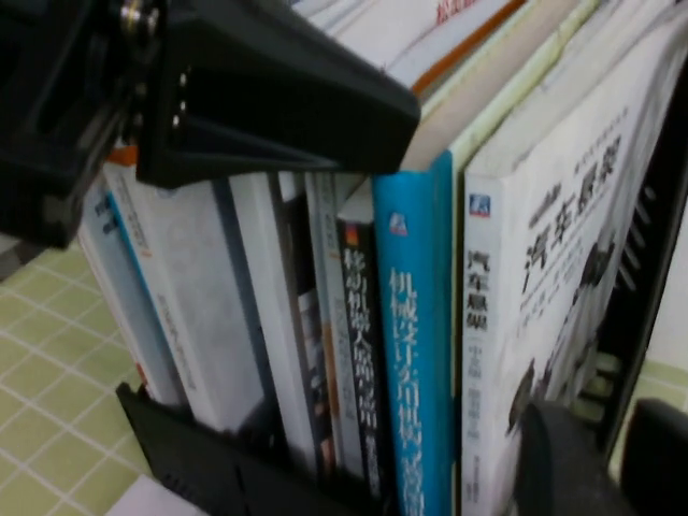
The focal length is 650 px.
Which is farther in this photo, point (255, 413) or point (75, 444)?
point (75, 444)

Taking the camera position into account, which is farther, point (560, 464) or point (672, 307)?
point (672, 307)

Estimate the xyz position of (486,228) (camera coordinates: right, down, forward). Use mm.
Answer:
(46, -11, 199)

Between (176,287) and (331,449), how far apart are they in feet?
0.430

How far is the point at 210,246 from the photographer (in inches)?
12.00

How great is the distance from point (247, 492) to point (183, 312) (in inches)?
4.56

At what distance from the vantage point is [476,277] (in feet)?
0.700

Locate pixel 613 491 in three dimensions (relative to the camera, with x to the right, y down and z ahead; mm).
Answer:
(35, 28, 81)

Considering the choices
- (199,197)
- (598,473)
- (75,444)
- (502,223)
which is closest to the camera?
(598,473)

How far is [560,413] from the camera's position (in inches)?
4.16

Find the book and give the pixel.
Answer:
(543, 291)

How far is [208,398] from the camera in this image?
0.340 meters

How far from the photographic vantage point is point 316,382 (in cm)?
33.0

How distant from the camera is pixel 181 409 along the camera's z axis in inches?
14.55

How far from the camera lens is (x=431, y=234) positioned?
20.3 centimetres

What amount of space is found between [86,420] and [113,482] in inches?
2.80

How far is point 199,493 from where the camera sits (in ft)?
1.308
